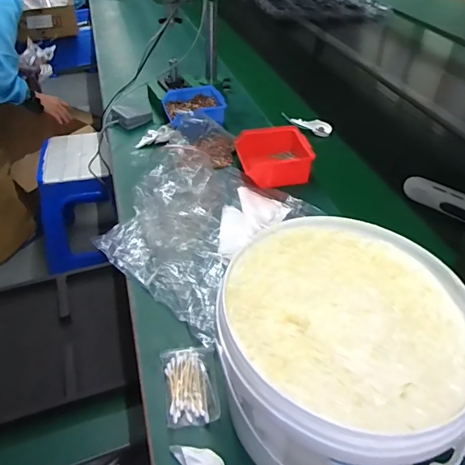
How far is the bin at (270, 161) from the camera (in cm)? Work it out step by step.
Edges: (237, 156), (315, 156)
Physical size ≈ 15.8 cm
Size in the image = 315 − 237 = 78 px
Focal length ≈ 420 px
Depth = focal length × physical size ÷ size in the image = 420 × 15.8 ÷ 78 = 85.1 cm
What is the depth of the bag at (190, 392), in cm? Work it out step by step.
Edges: (186, 348), (194, 426)
Physical size ≈ 9.5 cm
Size in the image = √((194 − 186)² + (426 − 348)²) = 78 px
Depth = focal length × physical size ÷ size in the image = 420 × 9.5 ÷ 78 = 51.2 cm
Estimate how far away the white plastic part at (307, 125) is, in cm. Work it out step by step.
Edges: (282, 113), (332, 133)
Physical size ≈ 12.7 cm
Size in the image = √((332 − 282)² + (133 − 113)²) = 54 px
Depth = focal length × physical size ÷ size in the image = 420 × 12.7 ÷ 54 = 98.8 cm
